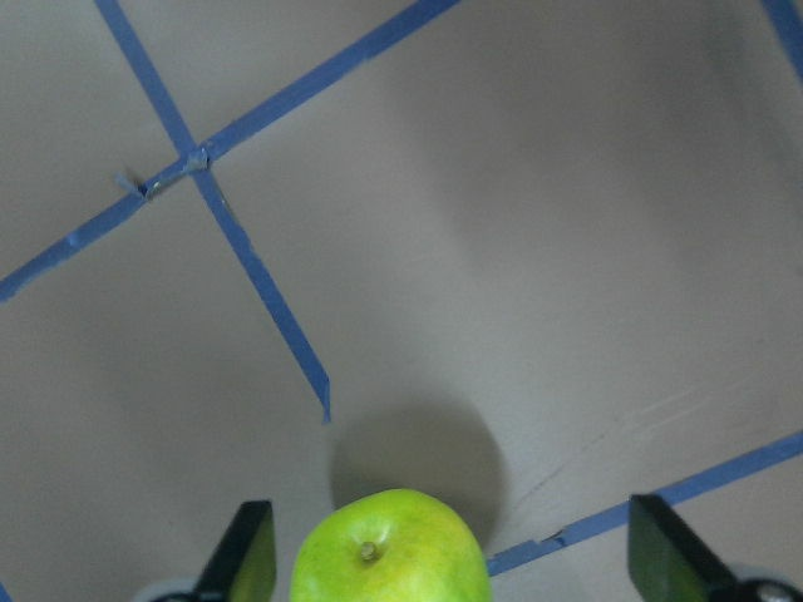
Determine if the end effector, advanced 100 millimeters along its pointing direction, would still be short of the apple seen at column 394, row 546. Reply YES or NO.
NO
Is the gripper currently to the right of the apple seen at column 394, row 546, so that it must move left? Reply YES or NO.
YES
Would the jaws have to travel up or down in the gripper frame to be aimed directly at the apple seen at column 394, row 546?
down
